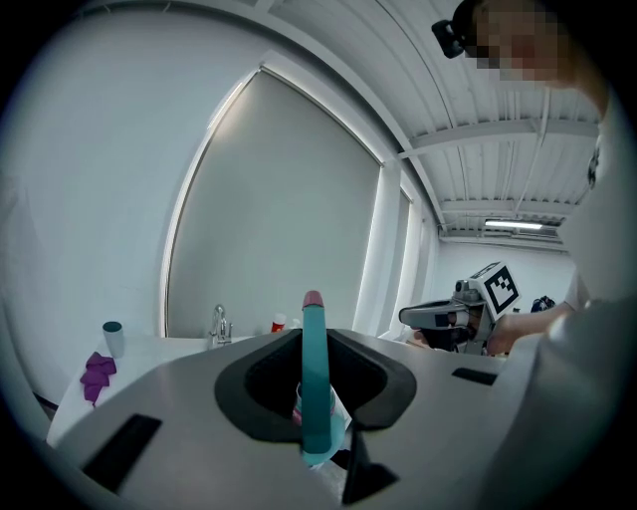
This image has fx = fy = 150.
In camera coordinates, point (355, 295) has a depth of 1.4 meters.
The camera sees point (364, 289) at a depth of 1.4 meters.
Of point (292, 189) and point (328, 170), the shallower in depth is point (292, 189).
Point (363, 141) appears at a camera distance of 1.3 meters.
